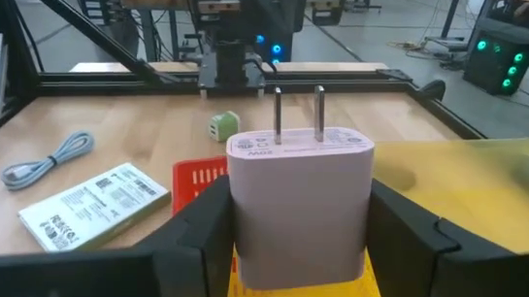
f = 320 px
If a background remover erased everything farther away than the nearer of the small green charger block at pixel (223, 128) and the pale pink plug adapter, would the small green charger block at pixel (223, 128) be erased?
Answer:
Yes
In a camera frame with z pointing forward, is the z-offset from the pale pink plug adapter to the small green charger block at pixel (223, 128) positive or negative?
Answer:
Positive
